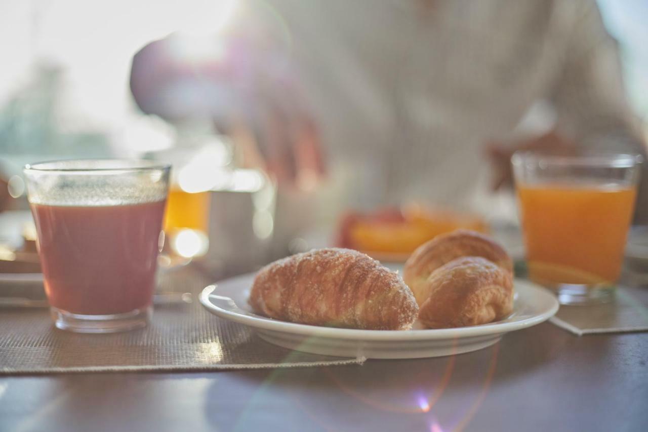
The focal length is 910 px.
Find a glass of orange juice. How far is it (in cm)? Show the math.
Position in the image: (575, 220)
Edge pixels: (573, 156), (579, 303)
Apparent size = sqrt((579 - 573)**2 + (303 - 156)**2) = 147 px
Actual size ~ 10.3 cm
Distance from the camera = focal length * actual size / apparent size = 910 * 10.3 / 147 = 63.8 cm
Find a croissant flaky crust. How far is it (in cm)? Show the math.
Position in the image: (334, 291)
Edge pixels: (254, 282), (414, 300)
Apparent size = sqrt((414 - 254)**2 + (300 - 282)**2) = 161 px
Actual size ~ 8.5 cm
Distance from the camera = focal length * actual size / apparent size = 910 * 8.5 / 161 = 48.0 cm
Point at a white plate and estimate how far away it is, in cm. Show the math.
Position in the image: (376, 341)
Edge pixels: (203, 305), (548, 318)
Apparent size = sqrt((548 - 203)**2 + (318 - 305)**2) = 345 px
Actual size ~ 17.7 cm
Distance from the camera = focal length * actual size / apparent size = 910 * 17.7 / 345 = 46.7 cm
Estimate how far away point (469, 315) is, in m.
0.484
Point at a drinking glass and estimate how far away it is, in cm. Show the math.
Position in the image: (97, 238)
Edge pixels: (95, 159), (103, 332)
Apparent size = sqrt((103 - 95)**2 + (332 - 159)**2) = 173 px
Actual size ~ 10.0 cm
Distance from the camera = focal length * actual size / apparent size = 910 * 10.0 / 173 = 52.6 cm
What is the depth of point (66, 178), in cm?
51.5
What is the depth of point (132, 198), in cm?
53.4
